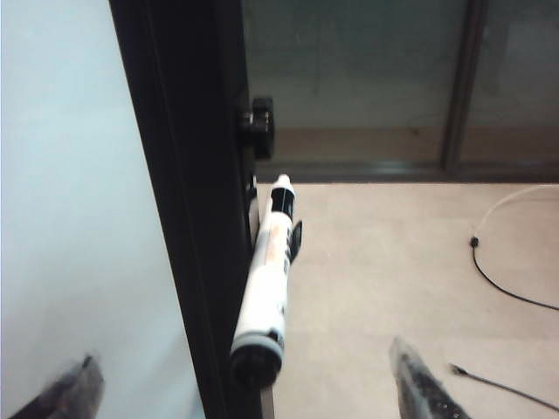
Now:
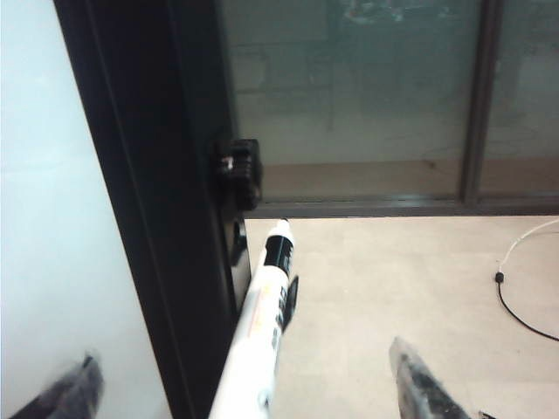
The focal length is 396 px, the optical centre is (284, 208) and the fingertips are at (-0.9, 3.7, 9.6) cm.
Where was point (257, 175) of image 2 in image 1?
[272, 130]
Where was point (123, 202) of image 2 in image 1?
[157, 151]
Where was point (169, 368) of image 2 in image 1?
[188, 305]
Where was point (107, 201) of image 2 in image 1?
[142, 154]
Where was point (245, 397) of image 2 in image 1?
[267, 306]
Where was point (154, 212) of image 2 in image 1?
[187, 161]
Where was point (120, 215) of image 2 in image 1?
[153, 165]
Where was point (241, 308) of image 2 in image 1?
[254, 244]
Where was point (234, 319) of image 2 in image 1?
[249, 252]
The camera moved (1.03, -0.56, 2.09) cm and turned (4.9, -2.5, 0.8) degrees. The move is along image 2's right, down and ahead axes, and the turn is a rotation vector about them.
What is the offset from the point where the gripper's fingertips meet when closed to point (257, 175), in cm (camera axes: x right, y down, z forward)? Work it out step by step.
Match in image 1: (272, 130)
Lens distortion: small
With the camera's turn undone = (272, 130) rotated by (-4.9, 2.5, -0.8) degrees = (288, 165)
Shift in x = 288 - 257 = 31 px
Pixels from centre = 288 - 284 = 4 px
Depth = (focal length * move right - pixels from centre * move ahead) / shift = (396 * 1.03 - 4 * 2.09) / 31 = (407.88 - 8.36) / 31 = 399.52 / 31 = 12.9 cm
Right of the camera = (x - centre x) * depth / focal length = (257 - 284) * 12.9 / 396 = -0.9 cm
Down from the camera = (y - centre y) * depth / focal length = (175 - 208) * 12.9 / 396 = -1.1 cm
Offset = (right, down, depth) - fingertips = (-0.9, -1.1, 12.9) - (-0.9, 3.7, 9.6) = (0.0, -4.8, 3.3) cm
Between the fingers? no
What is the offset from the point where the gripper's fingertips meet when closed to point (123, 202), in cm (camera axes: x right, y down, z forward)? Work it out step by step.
Match in image 1: (157, 151)
Lens distortion: small
With the camera's turn undone = (157, 151) rotated by (-4.9, 2.5, -0.8) degrees = (176, 187)
Shift in x = 176 - 123 = 53 px
Pixels from centre = 176 - 284 = -108 px
Depth = (focal length * move right - pixels from centre * move ahead) / shift = (396 * 1.03 - (-108) * 2.09) / 53 = (407.88 - (-225.72)) / 53 = 633.6 / 53 = 12.0 cm
Right of the camera = (x - centre x) * depth / focal length = (123 - 284) * 12.0 / 396 = -4.9 cm
Down from the camera = (y - centre y) * depth / focal length = (202 - 208) * 12.0 / 396 = -0.2 cm
Offset = (right, down, depth) - fingertips = (-4.9, -0.2, 12.0) - (-0.9, 3.7, 9.6) = (-4.0, -3.9, 2.4) cm
Between the fingers? no
